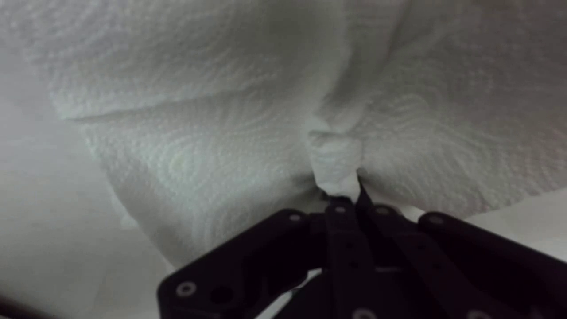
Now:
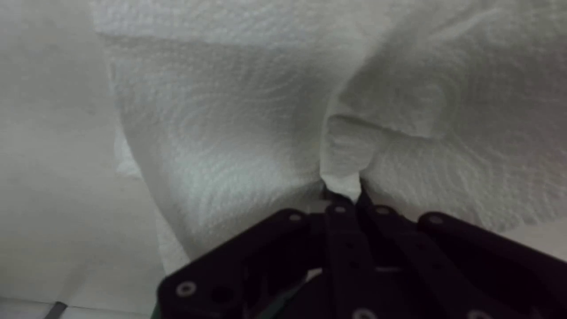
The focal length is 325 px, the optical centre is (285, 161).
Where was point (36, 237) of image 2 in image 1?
hidden
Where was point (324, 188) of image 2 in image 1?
moved
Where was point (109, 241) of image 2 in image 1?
hidden
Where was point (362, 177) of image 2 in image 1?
moved
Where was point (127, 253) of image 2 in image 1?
hidden
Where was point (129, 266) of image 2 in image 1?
hidden
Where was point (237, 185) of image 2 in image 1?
hidden
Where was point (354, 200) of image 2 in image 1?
on the gripper
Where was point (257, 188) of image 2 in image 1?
hidden
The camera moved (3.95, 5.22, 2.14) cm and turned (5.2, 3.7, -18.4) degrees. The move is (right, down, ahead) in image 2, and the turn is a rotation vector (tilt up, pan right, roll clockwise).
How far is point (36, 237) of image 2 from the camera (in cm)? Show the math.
In image 1: hidden, so can't triangulate
Depth ≈ 25.4 cm
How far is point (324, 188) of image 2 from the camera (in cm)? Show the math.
In image 1: it moved, so can't triangulate
Depth ≈ 15.9 cm
